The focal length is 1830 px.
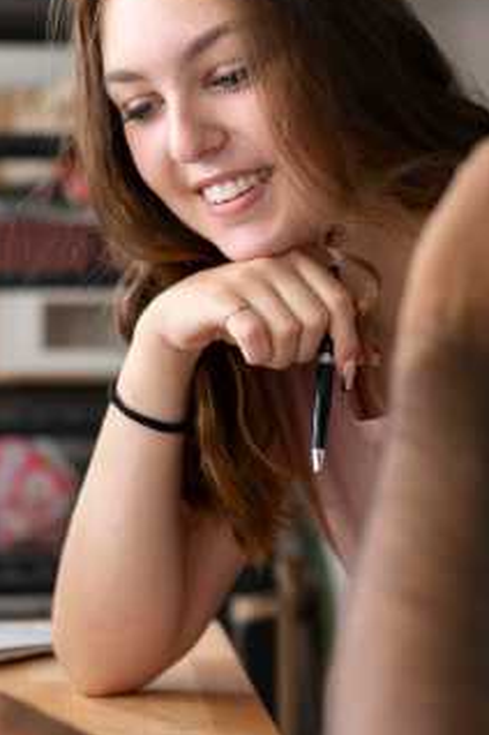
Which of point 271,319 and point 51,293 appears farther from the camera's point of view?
point 51,293

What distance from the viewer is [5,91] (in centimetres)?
479

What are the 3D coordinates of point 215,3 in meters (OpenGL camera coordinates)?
(-0.03, 0.33, -1.64)

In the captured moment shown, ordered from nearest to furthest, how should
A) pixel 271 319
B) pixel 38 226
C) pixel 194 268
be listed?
pixel 271 319 → pixel 194 268 → pixel 38 226

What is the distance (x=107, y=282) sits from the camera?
13.7 feet

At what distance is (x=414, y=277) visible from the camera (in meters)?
0.85

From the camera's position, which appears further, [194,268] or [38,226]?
[38,226]

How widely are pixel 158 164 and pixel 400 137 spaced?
0.75 ft

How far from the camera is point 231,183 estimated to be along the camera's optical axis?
169cm

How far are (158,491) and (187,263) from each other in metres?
0.30

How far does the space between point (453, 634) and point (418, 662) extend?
0.7 inches

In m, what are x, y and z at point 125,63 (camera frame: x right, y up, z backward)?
(-0.11, 0.28, -1.67)

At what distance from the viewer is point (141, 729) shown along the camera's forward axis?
1461 mm

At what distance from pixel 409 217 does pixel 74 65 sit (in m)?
0.38

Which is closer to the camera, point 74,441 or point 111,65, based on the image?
point 111,65

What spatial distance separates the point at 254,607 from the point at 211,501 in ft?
5.99

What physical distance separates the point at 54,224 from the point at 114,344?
510mm

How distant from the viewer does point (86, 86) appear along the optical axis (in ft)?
5.84

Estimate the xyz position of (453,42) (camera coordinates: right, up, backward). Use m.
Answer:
(0.52, 0.81, -4.55)

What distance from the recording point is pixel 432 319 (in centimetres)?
83

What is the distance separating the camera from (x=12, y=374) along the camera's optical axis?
481cm

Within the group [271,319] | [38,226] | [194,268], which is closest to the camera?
[271,319]

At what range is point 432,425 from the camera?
0.80 meters
